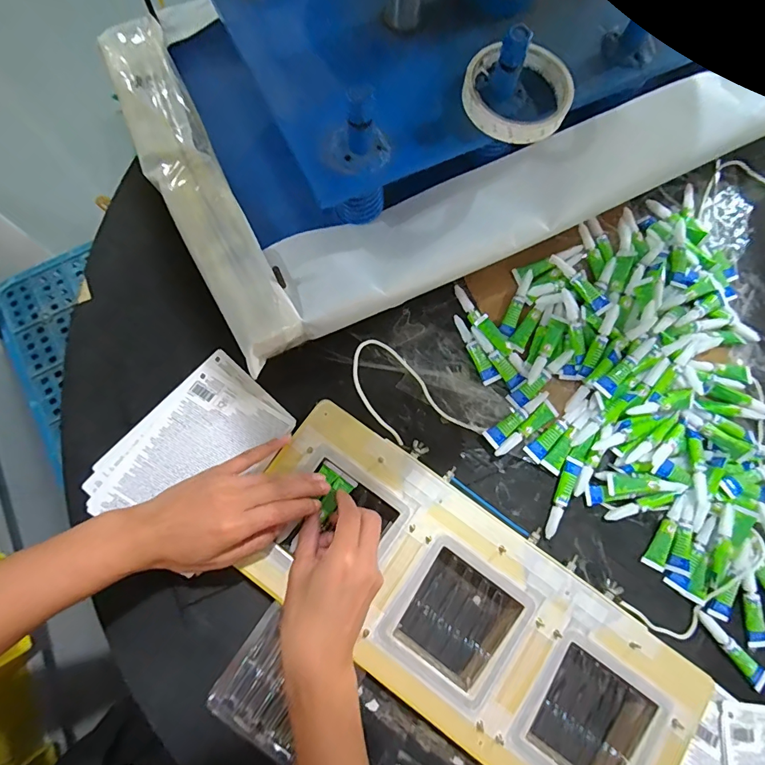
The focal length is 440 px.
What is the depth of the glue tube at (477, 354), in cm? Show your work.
Endpoints: (454, 316), (495, 383)
Real size ≈ 8.4 cm
Size in pixels = √((495 - 454)² + (383 - 316)²) = 79 px
Depth = focal length · real size / size in pixels = 440 · 8.4 / 79 = 46.8 cm
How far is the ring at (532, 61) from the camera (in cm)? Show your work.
Endpoints: (461, 93), (574, 93)
Real size ≈ 9.6 cm
Size in pixels = 574 - 461 = 113 px
Depth = focal length · real size / size in pixels = 440 · 9.6 / 113 = 37.4 cm
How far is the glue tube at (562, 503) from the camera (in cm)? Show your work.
Endpoints: (575, 458), (547, 540)
Real size ≈ 8.6 cm
Size in pixels = √((575 - 547)² + (540 - 458)²) = 87 px
Depth = focal length · real size / size in pixels = 440 · 8.6 / 87 = 43.5 cm
